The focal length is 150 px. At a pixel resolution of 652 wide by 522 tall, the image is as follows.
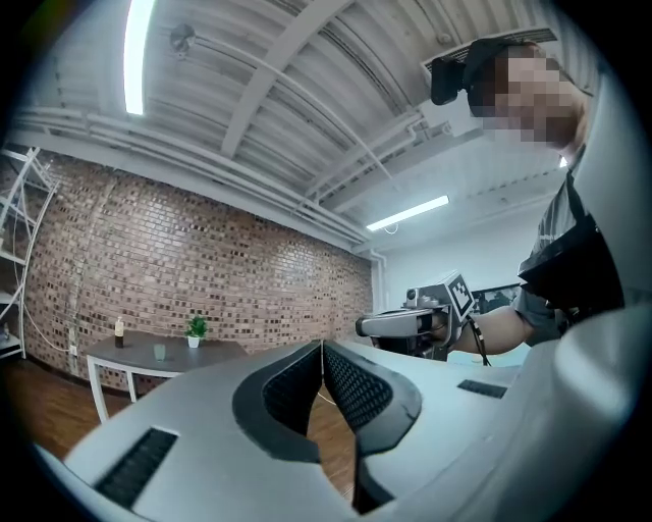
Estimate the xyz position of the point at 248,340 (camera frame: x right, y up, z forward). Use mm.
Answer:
(-887, -919, 1578)

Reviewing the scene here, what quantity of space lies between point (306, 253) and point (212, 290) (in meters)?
1.43

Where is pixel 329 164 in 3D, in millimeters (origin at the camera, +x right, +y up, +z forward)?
(70, 1246, 1789)

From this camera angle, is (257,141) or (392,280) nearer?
(257,141)

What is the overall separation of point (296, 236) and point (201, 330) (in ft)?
5.82

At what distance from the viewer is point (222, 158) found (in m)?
1.24

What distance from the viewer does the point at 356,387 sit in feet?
0.22

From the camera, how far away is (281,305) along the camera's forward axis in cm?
197.7

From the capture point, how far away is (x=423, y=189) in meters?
2.03

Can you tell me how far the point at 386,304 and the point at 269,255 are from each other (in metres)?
2.49

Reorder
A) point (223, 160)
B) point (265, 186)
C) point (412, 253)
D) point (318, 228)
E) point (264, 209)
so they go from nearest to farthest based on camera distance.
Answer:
point (223, 160) < point (265, 186) < point (264, 209) < point (318, 228) < point (412, 253)

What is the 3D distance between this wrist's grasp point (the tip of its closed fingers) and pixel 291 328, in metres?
2.13

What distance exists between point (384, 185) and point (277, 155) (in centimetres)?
139.1

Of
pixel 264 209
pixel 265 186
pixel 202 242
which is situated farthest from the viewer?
pixel 264 209

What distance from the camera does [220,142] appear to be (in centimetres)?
136.5

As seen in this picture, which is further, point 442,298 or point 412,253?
point 412,253

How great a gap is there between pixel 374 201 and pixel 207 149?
255.0 centimetres

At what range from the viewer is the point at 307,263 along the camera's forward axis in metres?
2.41

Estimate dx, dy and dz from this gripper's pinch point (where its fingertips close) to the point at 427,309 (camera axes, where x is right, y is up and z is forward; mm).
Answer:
(149, -20, 93)

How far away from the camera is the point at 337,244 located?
3.01m

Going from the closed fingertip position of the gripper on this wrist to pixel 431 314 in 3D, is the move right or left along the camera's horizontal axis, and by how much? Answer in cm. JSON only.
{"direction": "right", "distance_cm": 15.2}

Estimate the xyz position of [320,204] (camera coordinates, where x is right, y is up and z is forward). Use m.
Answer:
(-0.064, 0.971, 2.526)

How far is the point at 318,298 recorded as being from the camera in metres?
2.42

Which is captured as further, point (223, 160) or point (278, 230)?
point (278, 230)

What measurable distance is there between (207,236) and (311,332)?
191.3 centimetres

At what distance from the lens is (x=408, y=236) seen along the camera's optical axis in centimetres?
256.5

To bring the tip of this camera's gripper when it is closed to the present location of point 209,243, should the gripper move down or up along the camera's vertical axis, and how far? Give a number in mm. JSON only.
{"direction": "up", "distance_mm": 260}
